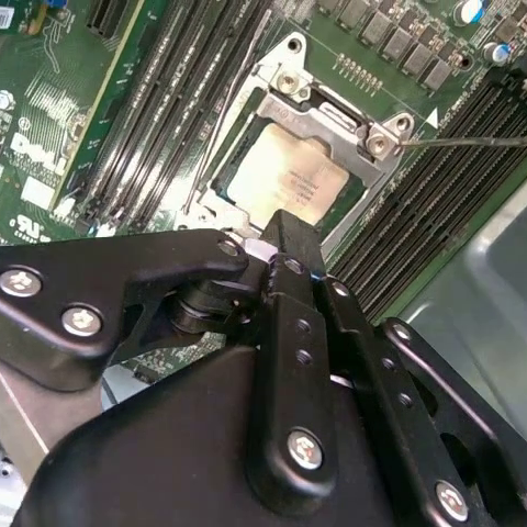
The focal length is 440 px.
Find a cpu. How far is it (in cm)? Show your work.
Location: (289, 176)
Opposite edges: (258, 226), (314, 142)
Apparent size = sqrt((314 - 258)^2 + (226 - 142)^2) = 101 px
True size ≈ 4.5 cm
Distance from the camera = focal length * true size / apparent size = 440 * 4.5 / 101 = 19.6 cm
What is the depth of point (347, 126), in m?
0.183
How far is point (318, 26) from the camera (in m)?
0.170
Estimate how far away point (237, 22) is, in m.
0.169
